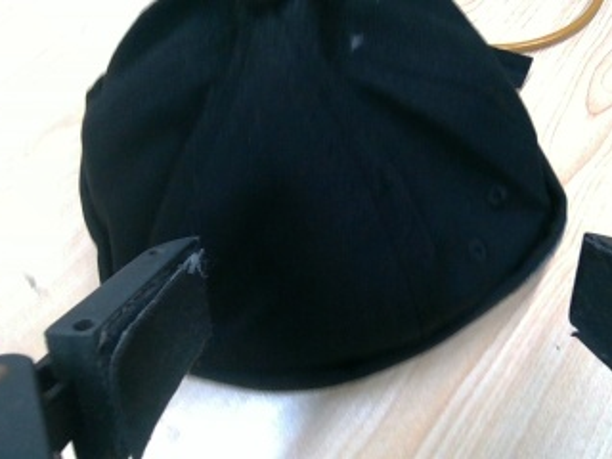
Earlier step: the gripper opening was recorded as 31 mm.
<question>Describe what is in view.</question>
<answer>A black fabric item that looks like a cap lies on a light wooden surface. Dark gripper fingers show at the left and right edges, and part of a thin, curved yellowish object is visible at the top right.</answer>
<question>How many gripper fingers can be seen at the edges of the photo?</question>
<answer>Two gripper fingers can be seen, one on the left and one on the right.</answer>
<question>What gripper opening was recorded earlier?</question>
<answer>The recorded gripper opening was 31 mm.</answer>
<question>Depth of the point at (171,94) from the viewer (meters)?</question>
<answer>0.16 meters</answer>
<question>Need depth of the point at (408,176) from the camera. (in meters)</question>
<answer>0.15 meters</answer>
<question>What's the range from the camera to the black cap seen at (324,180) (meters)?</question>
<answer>0.15 meters</answer>
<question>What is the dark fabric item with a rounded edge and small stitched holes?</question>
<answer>It looks like a black cap.</answer>
